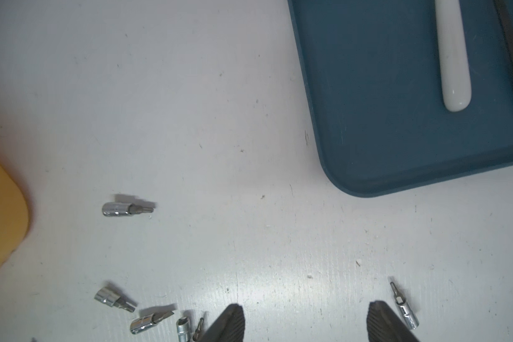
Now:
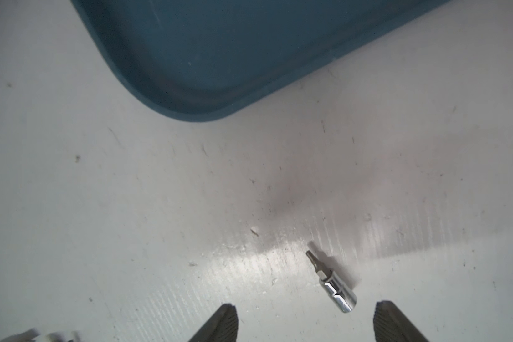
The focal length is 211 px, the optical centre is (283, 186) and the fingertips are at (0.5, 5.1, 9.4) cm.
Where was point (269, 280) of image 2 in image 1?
[358, 298]
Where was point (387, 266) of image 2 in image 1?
[439, 303]
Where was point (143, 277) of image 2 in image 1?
[272, 280]
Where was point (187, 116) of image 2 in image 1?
[349, 192]
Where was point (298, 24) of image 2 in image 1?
[413, 156]
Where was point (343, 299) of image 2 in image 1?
[411, 319]
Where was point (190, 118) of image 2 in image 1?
[350, 193]
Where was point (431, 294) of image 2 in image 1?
[466, 328]
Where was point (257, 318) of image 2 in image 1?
[341, 325]
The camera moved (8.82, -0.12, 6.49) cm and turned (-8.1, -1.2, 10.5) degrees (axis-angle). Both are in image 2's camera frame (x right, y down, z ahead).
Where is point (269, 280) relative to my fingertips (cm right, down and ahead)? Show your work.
In image 1: (358, 298)
Lens distortion: small
Without the rotation = (358, 298) rotated by (8.1, 1.2, -10.5) degrees = (374, 248)
Shift in x = 374 - 269 = 105 px
Pixels from centre = 374 - 283 = 91 px
Depth = (focal length * move right - pixels from centre * move ahead) / shift = (211 * 8.82 - 91 * 6.49) / 105 = (1861.02 - 590.59) / 105 = 1270.43 / 105 = 12.1 cm
Right of the camera ≈ -0.8 cm
Down from the camera ≈ 5.1 cm
From the fingertips = (right, down, depth) - fingertips = (-0.8, 5.1, 12.1) - (0.5, 5.1, 9.4) = (-1.3, 0.0, 2.7) cm
Between the fingers? no
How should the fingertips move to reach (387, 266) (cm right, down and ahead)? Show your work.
In image 1: (439, 303)
Lens distortion: small
Without the rotation = (439, 303) rotated by (8.1, 1.2, -10.5) degrees = (452, 240)
Shift in x = 452 - 387 = 65 px
Pixels from centre = 452 - 283 = 169 px
Depth = (focal length * move right - pixels from centre * move ahead) / shift = (211 * 8.82 - 169 * 6.49) / 65 = (1861.02 - 1096.81) / 65 = 764.21 / 65 = 11.8 cm
Right of the camera ≈ 5.8 cm
Down from the camera ≈ 4.2 cm
From the fingertips = (right, down, depth) - fingertips = (5.8, 4.2, 11.8) - (0.5, 5.1, 9.4) = (5.3, -0.9, 2.4) cm
Between the fingers? no
